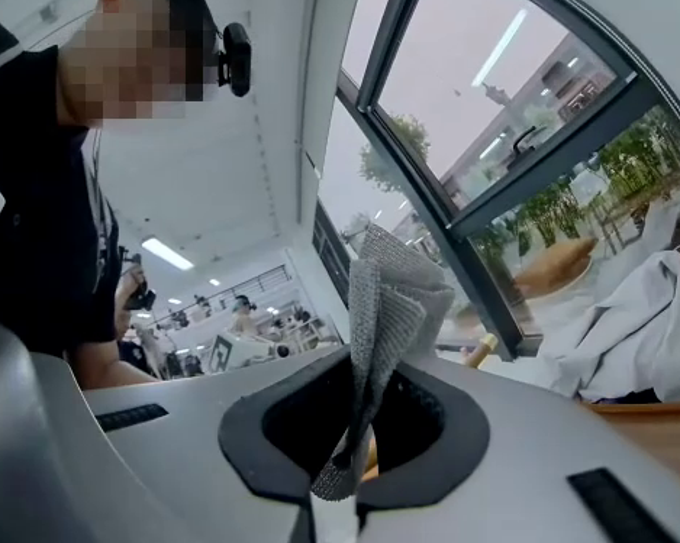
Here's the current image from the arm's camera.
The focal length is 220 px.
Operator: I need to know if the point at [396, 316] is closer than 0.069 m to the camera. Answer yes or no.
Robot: No.
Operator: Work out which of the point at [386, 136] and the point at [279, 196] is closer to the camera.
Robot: The point at [386, 136].
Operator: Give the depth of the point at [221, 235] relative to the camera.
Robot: 3.36 m.
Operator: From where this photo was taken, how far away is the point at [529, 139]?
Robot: 0.43 m.
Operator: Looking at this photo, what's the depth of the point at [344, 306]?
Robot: 3.38 m.
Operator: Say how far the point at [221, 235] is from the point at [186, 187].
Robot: 1.27 m.
